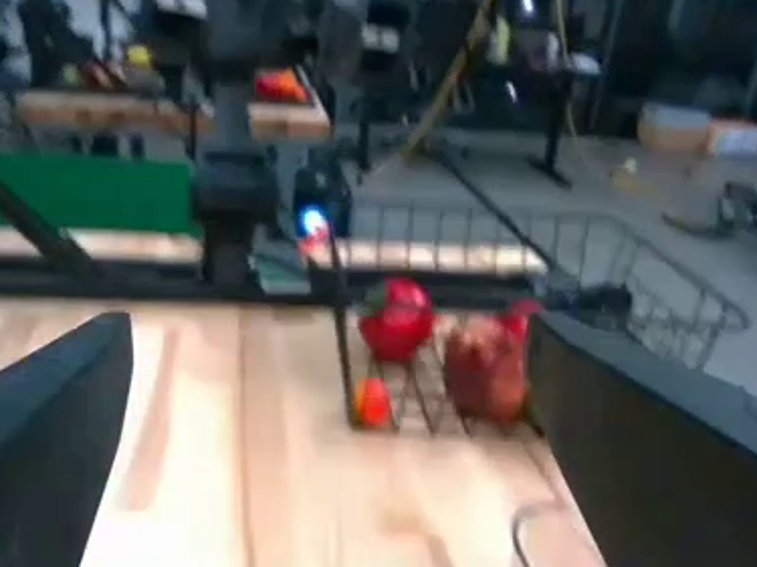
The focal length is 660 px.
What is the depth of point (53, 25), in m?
1.864
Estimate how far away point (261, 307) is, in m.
0.676
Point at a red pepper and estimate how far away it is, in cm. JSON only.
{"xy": [396, 323], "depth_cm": 56.5}
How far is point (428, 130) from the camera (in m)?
4.573
